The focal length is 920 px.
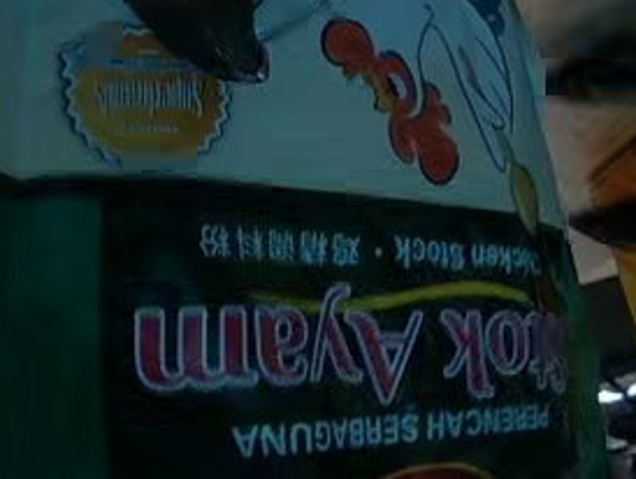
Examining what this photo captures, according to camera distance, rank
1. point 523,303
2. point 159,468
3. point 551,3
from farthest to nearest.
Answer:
point 551,3
point 523,303
point 159,468

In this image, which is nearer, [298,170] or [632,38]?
[298,170]

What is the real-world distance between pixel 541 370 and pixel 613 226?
0.247m

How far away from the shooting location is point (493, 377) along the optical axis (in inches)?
6.40

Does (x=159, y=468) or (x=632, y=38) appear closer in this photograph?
(x=159, y=468)

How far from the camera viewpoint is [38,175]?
0.137 m

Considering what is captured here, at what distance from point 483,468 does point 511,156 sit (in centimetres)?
6.2

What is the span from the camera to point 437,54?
0.564 ft

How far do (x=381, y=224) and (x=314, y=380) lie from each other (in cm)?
2.9

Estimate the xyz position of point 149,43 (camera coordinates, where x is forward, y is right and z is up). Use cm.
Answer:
(14.5, -2.5, 3.0)

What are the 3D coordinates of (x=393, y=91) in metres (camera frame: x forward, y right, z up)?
(0.164, 0.014, 0.026)

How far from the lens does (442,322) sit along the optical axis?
6.24 inches

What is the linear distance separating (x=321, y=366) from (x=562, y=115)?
248 mm

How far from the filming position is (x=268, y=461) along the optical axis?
5.37 inches

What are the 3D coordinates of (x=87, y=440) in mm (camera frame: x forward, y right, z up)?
(128, -30, -26)

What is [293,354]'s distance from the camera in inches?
5.61

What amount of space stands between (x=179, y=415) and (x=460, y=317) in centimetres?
5.3

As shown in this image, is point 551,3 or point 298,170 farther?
point 551,3

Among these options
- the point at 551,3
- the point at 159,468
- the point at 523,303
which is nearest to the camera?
the point at 159,468

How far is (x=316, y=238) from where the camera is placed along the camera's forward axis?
150 millimetres

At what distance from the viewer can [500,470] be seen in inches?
6.19

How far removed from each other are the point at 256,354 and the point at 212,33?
5.3 centimetres

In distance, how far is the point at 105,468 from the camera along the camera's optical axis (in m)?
0.127
